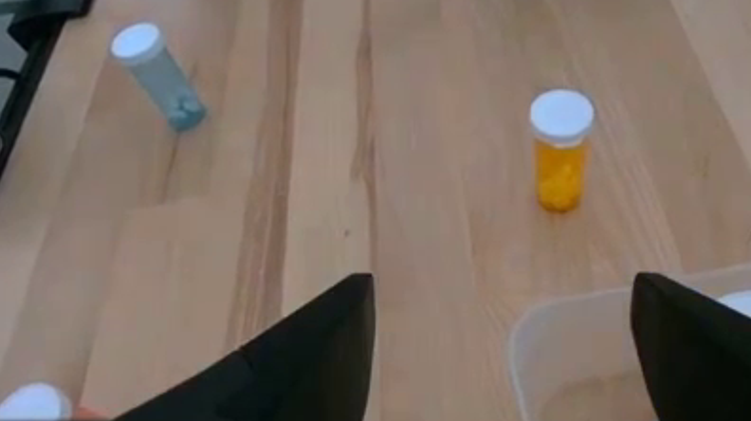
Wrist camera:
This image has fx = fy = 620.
[request] If you counted objects on each side of the photo's vertical midline, which side's count, left or right, would include the white-capped amber pill bottle at (560, 112)?
[reply] right
[request] If only the left half of the picture were kept, would the white-capped amber pill bottle at (560, 112) be cropped out?
[reply] yes
